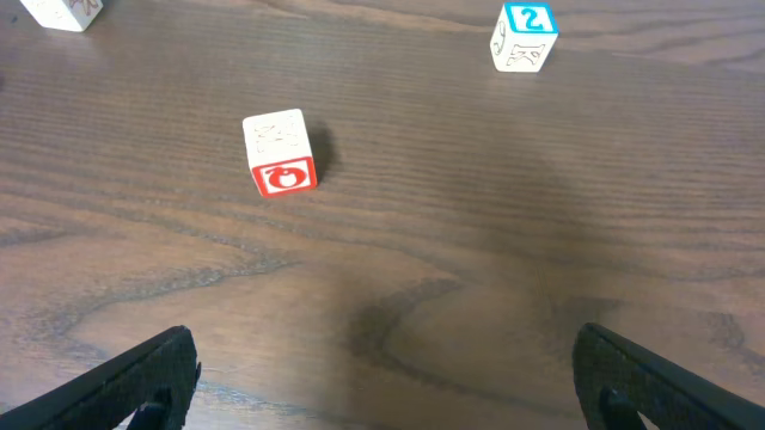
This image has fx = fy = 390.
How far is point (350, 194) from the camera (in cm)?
20.8
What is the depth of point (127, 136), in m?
0.219
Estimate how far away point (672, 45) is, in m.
0.277
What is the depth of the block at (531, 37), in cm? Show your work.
Physical size ≈ 3.9 cm
Edge pixels: (493, 37), (556, 37)
Apparent size = 556 - 493 = 63 px
Depth = focal length * physical size / apparent size = 390 * 3.9 / 63 = 24.1 cm
